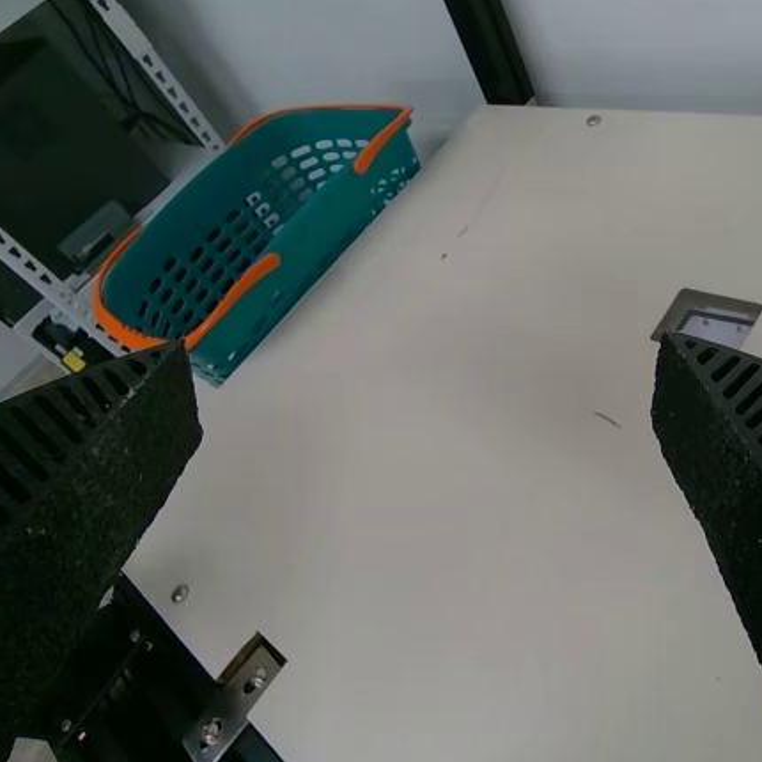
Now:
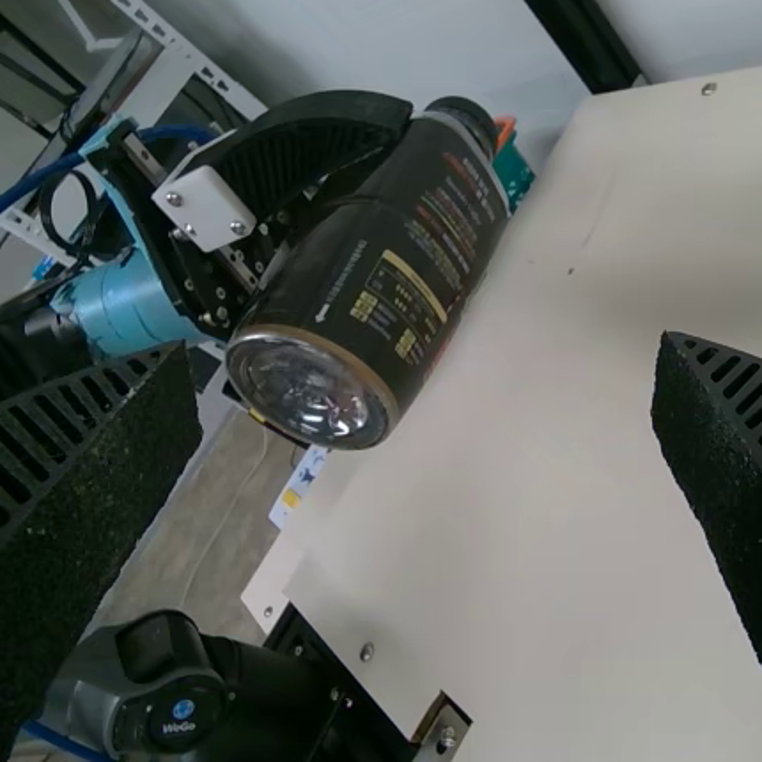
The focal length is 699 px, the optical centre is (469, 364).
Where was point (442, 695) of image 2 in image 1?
[257, 636]
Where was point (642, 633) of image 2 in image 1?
[467, 583]
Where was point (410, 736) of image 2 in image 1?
[216, 676]
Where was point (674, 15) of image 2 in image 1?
[573, 50]
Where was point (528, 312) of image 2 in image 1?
[397, 288]
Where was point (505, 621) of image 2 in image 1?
[334, 568]
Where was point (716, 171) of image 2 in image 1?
[590, 191]
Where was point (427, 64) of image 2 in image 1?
[332, 40]
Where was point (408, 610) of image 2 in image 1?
[232, 555]
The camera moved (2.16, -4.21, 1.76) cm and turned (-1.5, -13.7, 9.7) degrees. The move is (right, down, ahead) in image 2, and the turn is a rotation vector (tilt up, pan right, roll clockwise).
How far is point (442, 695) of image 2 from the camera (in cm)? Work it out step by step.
Same point in image 1: (257, 636)
Lens distortion: small
Without the rotation = (257, 636) rotated by (1.5, 13.7, -9.7) degrees = (475, 623)
Parallax in y = 623 - 695 = -72 px
Pixels from centre = 623 - 364 = 259 px
Depth = (focal length * move down - pixels from centre * move ahead) / parallax = (699 * (-4.21) - 259 * 1.76) / (-72) = (-2942.79 - 455.84) / (-72) = -3398.63 / (-72) = 47.2 cm
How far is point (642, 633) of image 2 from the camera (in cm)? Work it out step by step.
Same point in image 1: (467, 583)
Lens distortion: small
Without the rotation = (467, 583) rotated by (1.5, 13.7, -9.7) degrees = (673, 553)
Parallax in y = 553 - 633 = -80 px
Pixels from centre = 553 - 364 = 189 px
Depth = (focal length * move down - pixels from centre * move ahead) / parallax = (699 * (-4.21) - 189 * 1.76) / (-80) = (-2942.79 - 332.64) / (-80) = -3275.43 / (-80) = 40.9 cm
